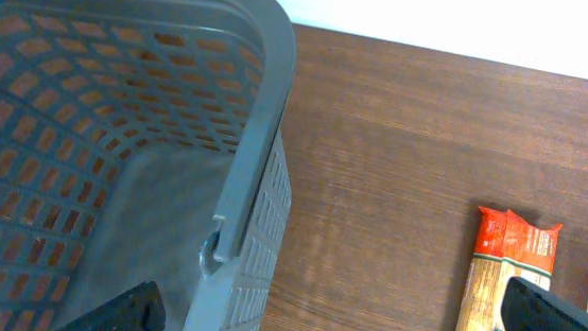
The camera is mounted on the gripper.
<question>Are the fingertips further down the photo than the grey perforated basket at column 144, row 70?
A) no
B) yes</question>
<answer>B) yes</answer>
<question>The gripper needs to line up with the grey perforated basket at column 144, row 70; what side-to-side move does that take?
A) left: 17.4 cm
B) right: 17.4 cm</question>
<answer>A) left: 17.4 cm</answer>
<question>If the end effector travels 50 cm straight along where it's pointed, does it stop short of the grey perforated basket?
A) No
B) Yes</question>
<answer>A) No</answer>
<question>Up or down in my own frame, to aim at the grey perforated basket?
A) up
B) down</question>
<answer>A) up</answer>
